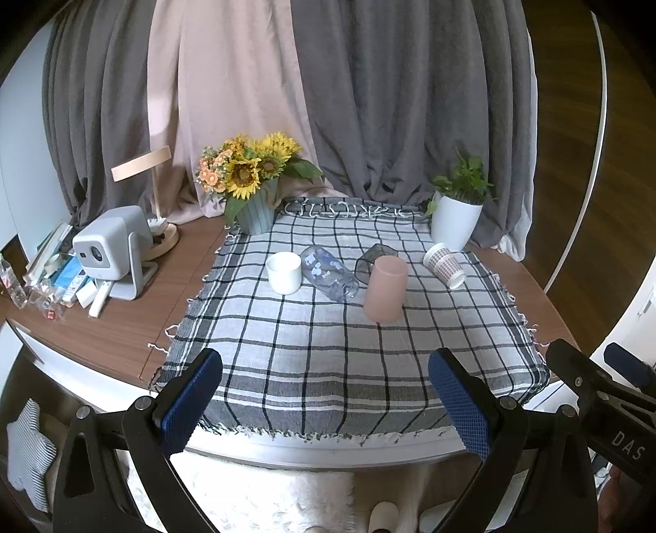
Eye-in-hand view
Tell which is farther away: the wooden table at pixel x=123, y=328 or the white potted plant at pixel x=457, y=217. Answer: The white potted plant.
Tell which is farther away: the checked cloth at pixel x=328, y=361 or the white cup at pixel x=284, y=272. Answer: The white cup.
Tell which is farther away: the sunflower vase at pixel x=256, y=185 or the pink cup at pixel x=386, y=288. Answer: The sunflower vase.
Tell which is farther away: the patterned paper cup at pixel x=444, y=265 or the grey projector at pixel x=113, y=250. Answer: The patterned paper cup.
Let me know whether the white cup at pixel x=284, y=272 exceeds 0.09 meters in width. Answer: No.
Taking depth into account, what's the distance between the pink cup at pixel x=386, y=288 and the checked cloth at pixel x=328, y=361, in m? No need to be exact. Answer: Estimated: 0.15 meters.
